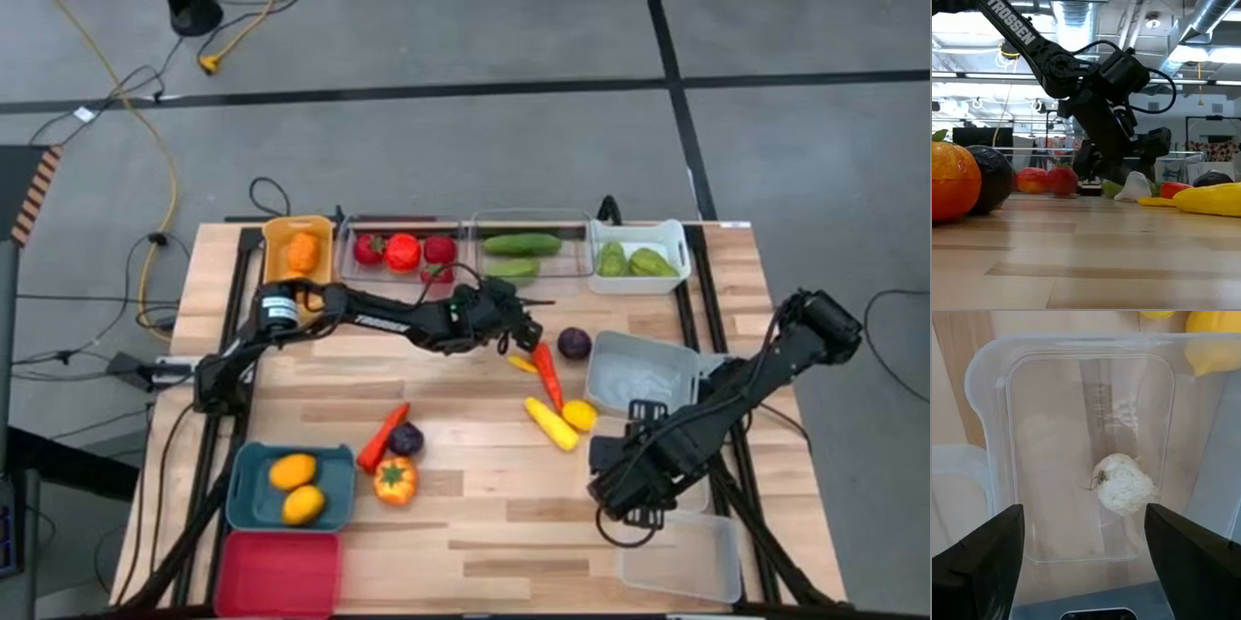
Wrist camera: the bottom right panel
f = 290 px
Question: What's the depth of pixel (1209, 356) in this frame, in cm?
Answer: About 18.0 cm

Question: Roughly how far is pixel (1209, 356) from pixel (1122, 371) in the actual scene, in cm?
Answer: About 5.6 cm

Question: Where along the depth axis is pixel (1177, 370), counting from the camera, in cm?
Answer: About 21.3 cm

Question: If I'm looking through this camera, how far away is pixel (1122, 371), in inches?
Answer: About 8.2 in

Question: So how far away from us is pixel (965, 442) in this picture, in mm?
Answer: About 208 mm

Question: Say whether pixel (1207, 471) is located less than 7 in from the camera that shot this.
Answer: Nope

